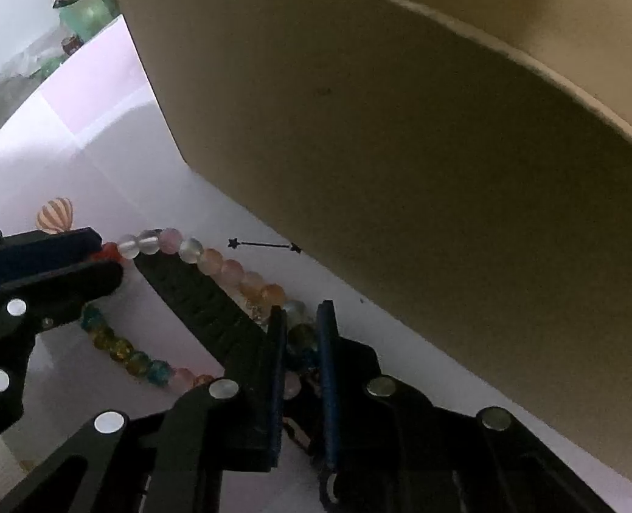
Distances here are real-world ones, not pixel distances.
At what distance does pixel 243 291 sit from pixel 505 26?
24.2 centimetres

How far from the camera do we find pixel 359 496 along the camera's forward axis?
0.10 meters

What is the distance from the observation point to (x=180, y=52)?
87 mm

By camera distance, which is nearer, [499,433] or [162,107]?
[499,433]

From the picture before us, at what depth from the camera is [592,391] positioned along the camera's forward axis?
78mm

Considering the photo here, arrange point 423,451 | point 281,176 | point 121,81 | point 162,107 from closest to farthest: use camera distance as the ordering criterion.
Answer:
point 423,451, point 281,176, point 162,107, point 121,81

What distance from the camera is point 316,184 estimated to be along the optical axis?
0.320 feet

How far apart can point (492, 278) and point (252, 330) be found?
0.288 ft

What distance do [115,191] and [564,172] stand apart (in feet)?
0.59

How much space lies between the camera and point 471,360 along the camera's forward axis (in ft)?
0.40

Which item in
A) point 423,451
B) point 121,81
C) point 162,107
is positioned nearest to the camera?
point 423,451

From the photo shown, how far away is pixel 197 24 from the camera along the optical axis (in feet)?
0.23

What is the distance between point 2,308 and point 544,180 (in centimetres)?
14.2

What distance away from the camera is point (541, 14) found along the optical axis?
0.17m

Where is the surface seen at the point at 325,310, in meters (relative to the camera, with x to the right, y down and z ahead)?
(0.003, 0.017, 0.116)

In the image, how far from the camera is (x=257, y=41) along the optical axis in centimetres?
6.3

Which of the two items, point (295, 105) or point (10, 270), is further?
point (10, 270)

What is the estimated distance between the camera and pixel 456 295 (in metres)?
0.09

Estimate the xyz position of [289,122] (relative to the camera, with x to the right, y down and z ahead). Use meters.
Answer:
(-0.006, -0.030, 0.081)

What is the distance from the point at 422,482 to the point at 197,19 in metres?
0.10

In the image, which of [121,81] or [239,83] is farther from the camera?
[121,81]

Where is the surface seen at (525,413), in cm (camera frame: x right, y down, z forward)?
(8.4, 6.5, 12.5)
